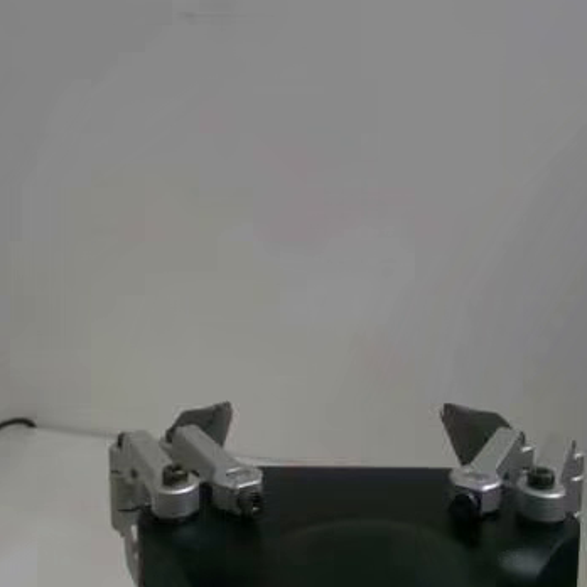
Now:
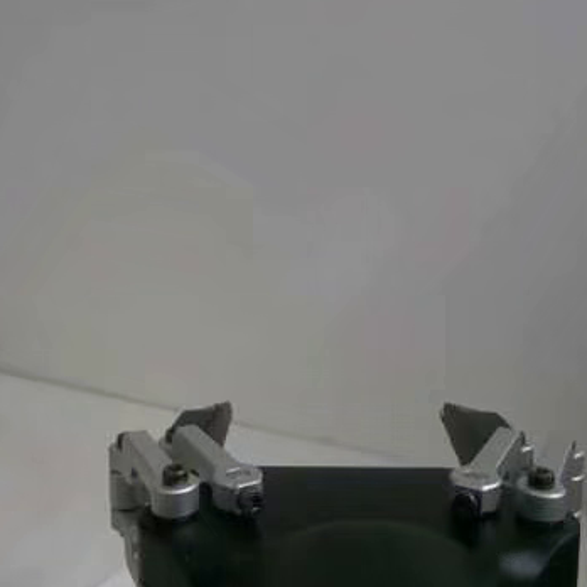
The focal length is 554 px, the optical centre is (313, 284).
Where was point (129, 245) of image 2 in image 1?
[163, 301]
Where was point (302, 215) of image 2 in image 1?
[322, 259]
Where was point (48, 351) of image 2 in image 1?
[96, 406]
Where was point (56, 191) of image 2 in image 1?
[92, 257]
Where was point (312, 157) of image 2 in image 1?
[327, 205]
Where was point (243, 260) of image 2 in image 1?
[271, 306]
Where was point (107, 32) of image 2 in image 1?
[126, 108]
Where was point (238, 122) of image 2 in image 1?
[254, 178]
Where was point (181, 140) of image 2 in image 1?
[203, 200]
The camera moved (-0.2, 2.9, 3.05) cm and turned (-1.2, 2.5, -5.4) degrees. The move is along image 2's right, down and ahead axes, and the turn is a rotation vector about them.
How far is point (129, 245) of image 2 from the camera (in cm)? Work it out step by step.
In image 1: (163, 301)
Lens distortion: small
With the camera's turn undone = (163, 301) rotated by (1.2, -2.5, 5.4) degrees = (136, 274)
Shift in y = 274 - 245 = 29 px
Pixels from centre = 274 - 284 = -10 px
Depth = (focal length · move down - pixels from centre · move ahead) / shift = (554 · 2.9 - (-10) · 3.05) / 29 = (1606.6 - (-30.5)) / 29 = 1637.1 / 29 = 56.5 cm
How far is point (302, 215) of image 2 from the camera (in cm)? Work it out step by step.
In image 1: (322, 259)
Lens distortion: small
With the camera's turn undone = (322, 259) rotated by (1.2, -2.5, 5.4) degrees = (301, 247)
Shift in y = 247 - 215 = 32 px
Pixels from centre = 247 - 284 = -37 px
Depth = (focal length · move down - pixels from centre · move ahead) / shift = (554 · 2.9 - (-37) · 3.05) / 32 = (1606.6 - (-112.85)) / 32 = 1719.45 / 32 = 53.7 cm
